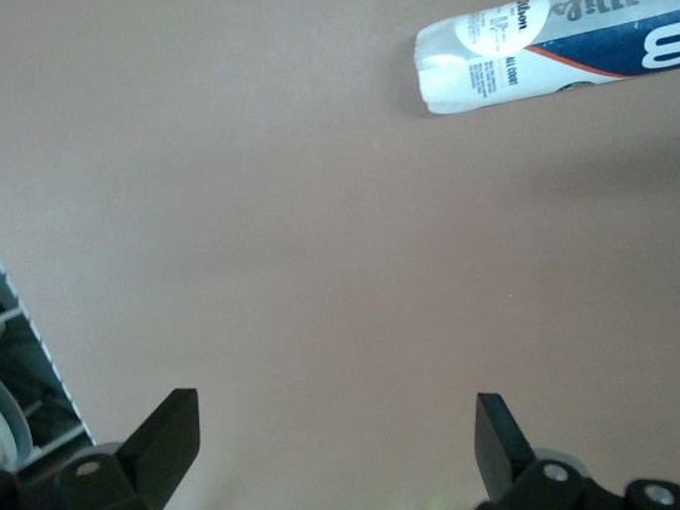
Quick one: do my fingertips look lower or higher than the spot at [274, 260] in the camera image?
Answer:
lower
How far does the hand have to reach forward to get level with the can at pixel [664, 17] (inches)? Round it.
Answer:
about 7 inches
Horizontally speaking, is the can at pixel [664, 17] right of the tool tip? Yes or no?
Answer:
yes
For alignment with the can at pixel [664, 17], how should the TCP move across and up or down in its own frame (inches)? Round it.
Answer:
right 8 inches / up 8 inches
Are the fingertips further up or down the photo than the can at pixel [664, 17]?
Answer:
down
